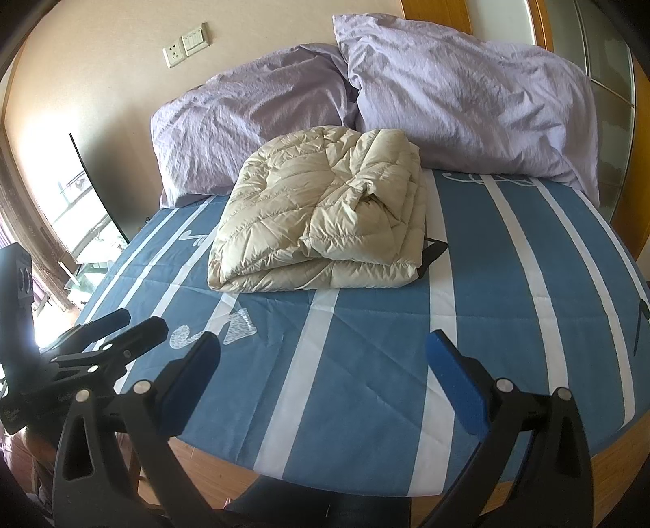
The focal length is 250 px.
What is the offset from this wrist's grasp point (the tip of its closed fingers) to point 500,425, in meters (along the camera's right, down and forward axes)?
(0.046, 0.006, -0.085)

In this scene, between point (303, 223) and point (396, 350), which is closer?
point (396, 350)

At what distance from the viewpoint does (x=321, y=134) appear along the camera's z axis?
37.6cm

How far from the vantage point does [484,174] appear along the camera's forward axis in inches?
15.99

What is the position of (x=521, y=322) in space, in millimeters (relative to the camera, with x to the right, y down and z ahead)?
(206, 60, 196)

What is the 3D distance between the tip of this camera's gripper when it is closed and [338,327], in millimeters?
126

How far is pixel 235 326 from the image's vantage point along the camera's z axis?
11.00 inches

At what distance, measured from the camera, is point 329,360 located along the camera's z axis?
22.7cm

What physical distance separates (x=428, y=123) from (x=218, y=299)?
45.2cm

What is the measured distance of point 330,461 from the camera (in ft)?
0.52

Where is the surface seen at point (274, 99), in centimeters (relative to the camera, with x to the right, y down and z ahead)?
(-10.6, -35.2, 43.9)

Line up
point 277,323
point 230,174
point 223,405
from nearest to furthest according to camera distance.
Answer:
point 223,405 < point 277,323 < point 230,174

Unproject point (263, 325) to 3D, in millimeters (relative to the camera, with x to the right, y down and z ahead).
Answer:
(-68, 68, 272)

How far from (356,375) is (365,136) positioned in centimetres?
32.9

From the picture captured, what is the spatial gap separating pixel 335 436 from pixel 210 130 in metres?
0.61

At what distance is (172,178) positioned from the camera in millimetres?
551

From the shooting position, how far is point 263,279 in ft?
0.93

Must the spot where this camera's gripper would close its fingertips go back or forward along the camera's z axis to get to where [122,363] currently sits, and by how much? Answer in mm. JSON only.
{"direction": "back", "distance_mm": 32}

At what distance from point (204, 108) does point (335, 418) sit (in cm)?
65.1

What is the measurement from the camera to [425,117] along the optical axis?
1.211 ft

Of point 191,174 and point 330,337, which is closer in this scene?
point 330,337

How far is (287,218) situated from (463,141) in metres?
0.36

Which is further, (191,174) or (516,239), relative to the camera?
(191,174)

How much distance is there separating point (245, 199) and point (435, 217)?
0.28 m

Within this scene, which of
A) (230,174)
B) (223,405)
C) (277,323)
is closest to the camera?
(223,405)

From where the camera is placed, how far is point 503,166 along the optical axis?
0.37m

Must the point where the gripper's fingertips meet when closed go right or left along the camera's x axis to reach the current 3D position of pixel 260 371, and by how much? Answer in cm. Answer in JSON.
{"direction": "left", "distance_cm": 6.6}
